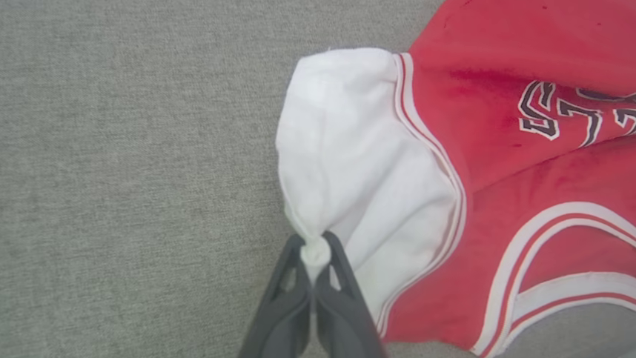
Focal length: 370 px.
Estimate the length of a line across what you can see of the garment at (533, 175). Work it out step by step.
Physical size ~ 22.1 cm
Endpoints: (444, 3), (599, 301)
Size in the image = sqrt((599 - 444)**2 + (301 - 3)**2) = 336 px
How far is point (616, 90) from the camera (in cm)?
23.2
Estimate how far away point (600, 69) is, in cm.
22.7
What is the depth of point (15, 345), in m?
0.144
